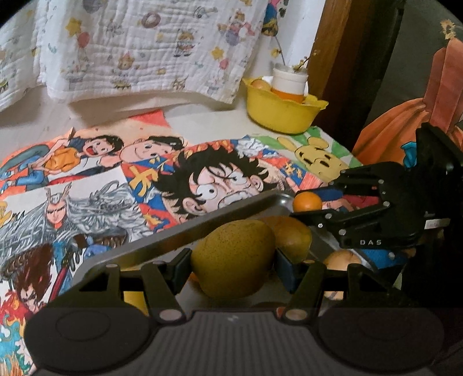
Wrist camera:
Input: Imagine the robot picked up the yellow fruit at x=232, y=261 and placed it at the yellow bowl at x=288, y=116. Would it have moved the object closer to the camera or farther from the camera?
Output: Farther.
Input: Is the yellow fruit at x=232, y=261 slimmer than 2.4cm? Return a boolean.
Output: False
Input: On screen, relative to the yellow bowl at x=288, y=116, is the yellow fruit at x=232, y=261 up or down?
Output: Down.
